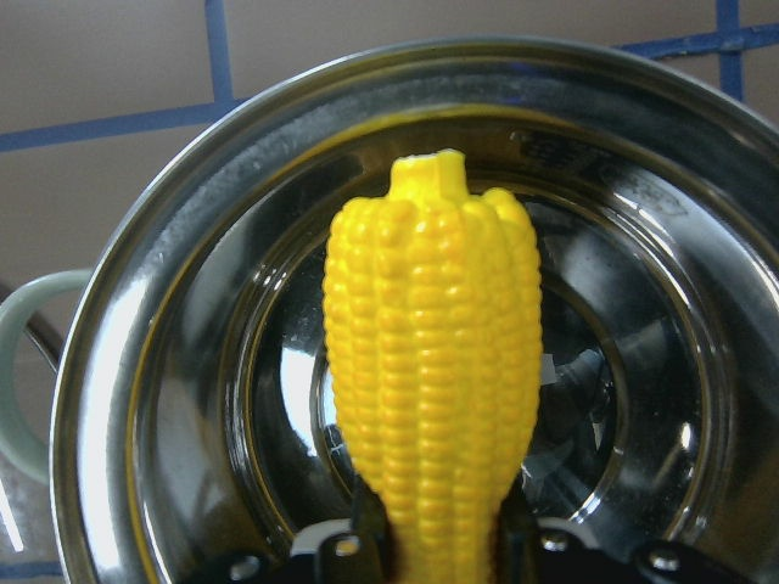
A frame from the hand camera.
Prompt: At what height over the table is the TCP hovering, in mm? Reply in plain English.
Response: To bring its tips level with the table, the hand must descend 124 mm.

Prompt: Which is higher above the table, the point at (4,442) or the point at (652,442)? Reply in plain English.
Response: Of the point at (4,442) and the point at (652,442), the point at (4,442) is higher.

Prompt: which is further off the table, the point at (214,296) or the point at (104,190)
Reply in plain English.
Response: Of the point at (214,296) and the point at (104,190), the point at (214,296) is higher.

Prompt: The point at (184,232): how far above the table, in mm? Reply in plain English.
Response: Relative to the table, the height of the point at (184,232) is 125 mm.

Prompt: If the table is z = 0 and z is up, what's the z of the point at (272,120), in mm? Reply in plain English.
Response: Relative to the table, the height of the point at (272,120) is 124 mm.

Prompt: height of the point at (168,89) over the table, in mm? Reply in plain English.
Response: Relative to the table, the height of the point at (168,89) is 0 mm.

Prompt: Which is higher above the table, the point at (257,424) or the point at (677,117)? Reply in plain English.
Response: Of the point at (257,424) and the point at (677,117), the point at (677,117) is higher.

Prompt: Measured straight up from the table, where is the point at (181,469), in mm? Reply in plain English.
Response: The point at (181,469) is 102 mm above the table.

